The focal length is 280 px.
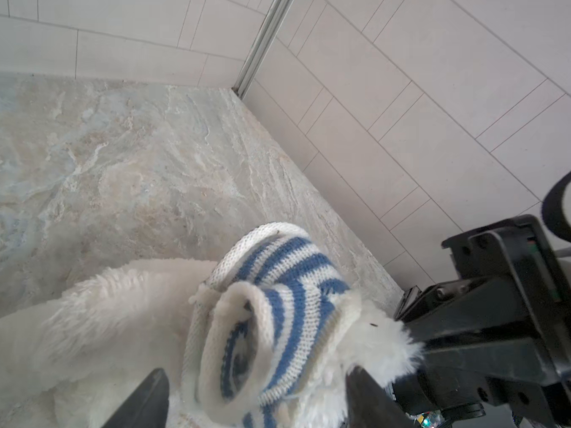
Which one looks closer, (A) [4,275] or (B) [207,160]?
(A) [4,275]

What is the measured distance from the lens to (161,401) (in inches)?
3.16

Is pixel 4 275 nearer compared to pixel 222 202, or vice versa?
pixel 4 275

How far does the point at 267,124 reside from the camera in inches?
34.36

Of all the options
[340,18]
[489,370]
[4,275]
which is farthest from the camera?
[340,18]

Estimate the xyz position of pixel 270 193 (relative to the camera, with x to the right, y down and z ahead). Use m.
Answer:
(-0.038, -0.041, 0.635)

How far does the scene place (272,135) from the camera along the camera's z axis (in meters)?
0.873

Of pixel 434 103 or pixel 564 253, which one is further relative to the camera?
pixel 434 103

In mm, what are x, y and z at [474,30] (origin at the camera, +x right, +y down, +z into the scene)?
(357, -327, 590)

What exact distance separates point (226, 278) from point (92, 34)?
591mm

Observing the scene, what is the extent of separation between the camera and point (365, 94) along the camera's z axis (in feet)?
2.345

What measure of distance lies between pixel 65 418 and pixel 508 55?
82.7 centimetres

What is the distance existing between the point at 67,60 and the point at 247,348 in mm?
626

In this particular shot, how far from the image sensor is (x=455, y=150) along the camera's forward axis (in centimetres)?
65.2

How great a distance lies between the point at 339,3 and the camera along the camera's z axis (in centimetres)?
69.4

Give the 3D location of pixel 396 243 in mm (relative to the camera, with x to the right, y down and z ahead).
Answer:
(281, 74, 762)

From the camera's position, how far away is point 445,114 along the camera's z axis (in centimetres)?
64.4

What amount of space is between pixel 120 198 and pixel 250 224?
0.228m

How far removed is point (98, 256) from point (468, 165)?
711 millimetres

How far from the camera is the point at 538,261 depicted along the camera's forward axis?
0.158 meters

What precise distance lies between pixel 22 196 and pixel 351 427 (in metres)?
0.434

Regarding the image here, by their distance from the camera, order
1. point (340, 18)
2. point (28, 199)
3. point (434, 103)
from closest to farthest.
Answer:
point (28, 199), point (434, 103), point (340, 18)

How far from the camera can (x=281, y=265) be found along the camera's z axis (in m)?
0.147
